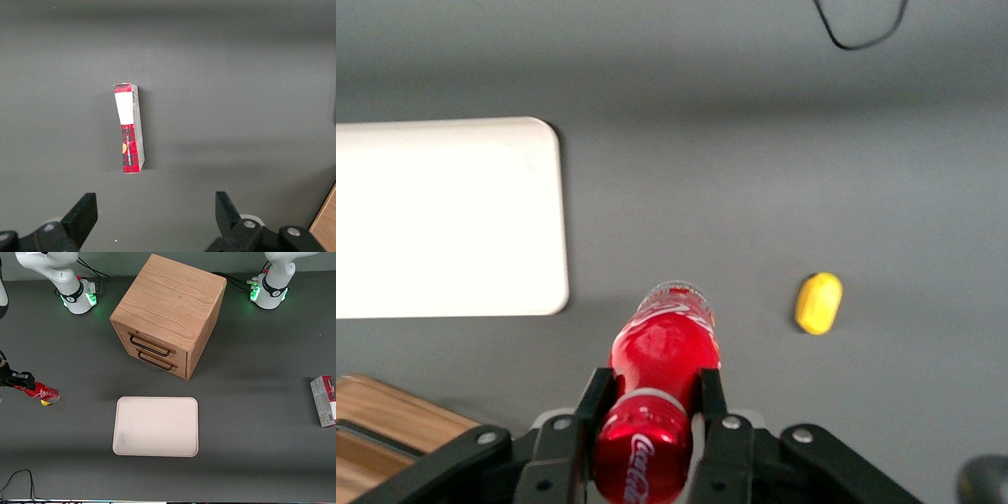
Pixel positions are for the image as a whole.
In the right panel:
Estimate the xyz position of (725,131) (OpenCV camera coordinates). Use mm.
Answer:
(66, -161, 539)

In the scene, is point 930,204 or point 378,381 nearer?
point 930,204

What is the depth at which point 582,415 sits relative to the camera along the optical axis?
11.7 centimetres

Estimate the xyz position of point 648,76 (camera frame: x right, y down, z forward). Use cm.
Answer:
(-3.7, -23.3, 53.2)

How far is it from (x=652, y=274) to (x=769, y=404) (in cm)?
25.5

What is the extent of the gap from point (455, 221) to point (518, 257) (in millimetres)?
102

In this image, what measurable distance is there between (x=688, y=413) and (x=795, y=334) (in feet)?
1.54

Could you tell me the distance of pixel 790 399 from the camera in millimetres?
583

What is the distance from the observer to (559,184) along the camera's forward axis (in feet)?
1.81

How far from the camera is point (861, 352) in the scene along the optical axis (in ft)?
1.88

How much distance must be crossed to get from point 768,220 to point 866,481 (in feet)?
1.59

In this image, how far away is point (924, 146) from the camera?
536mm

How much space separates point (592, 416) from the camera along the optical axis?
119mm

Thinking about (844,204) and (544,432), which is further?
(844,204)

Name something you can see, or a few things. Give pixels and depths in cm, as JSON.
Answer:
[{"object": "tray", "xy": [446, 214], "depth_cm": 55.8}, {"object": "bottle", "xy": [662, 357], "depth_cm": 15.4}]

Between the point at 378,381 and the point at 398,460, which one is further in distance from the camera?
the point at 378,381

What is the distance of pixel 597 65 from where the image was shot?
0.53 m

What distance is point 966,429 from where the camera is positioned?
1.915 feet
